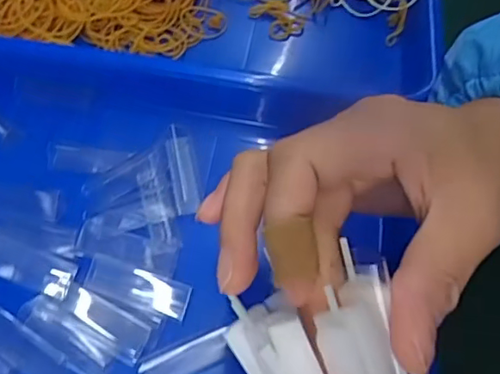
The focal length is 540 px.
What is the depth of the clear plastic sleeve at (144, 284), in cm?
27.4
